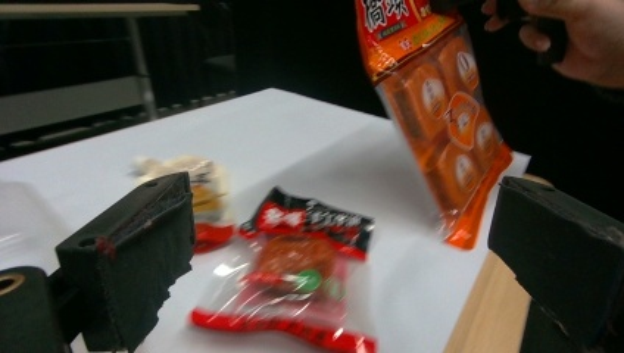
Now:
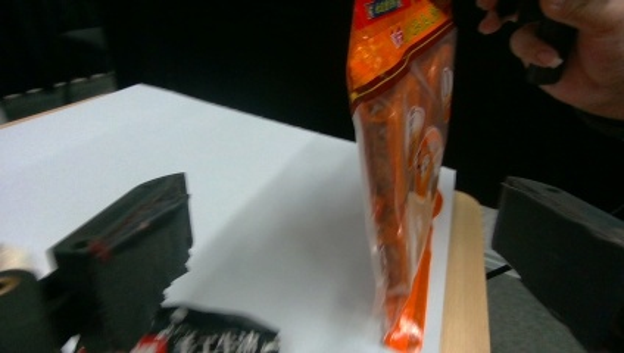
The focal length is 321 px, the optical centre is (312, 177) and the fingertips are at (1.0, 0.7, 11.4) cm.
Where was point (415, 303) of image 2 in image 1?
[471, 223]
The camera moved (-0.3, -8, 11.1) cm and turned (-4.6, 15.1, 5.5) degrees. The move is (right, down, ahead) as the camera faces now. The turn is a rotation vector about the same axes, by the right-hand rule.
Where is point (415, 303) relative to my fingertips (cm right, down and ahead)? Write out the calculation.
In image 1: (471, 223)
Lens distortion: small
With the camera's turn undone = (471, 223) rotated by (4.6, -15.1, -5.5) degrees = (377, 184)
Parallax in y = 184 - 303 = -119 px
Pixels from centre = 184 - 177 = 7 px
Depth = (focal length · move down - pixels from centre · move ahead) / parallax = (321 · (-8) - 7 · 11.1) / (-119) = (-2568 - 77.7) / (-119) = -2645.7 / (-119) = 22.2 cm
Right of the camera ≈ 7.2 cm
Down from the camera ≈ 8.9 cm
From the fingertips = (right, down, depth) - fingertips = (7.2, 8.9, 22.2) - (1.0, 0.7, 11.4) = (6.2, 8.2, 10.8) cm
Between the fingers? no
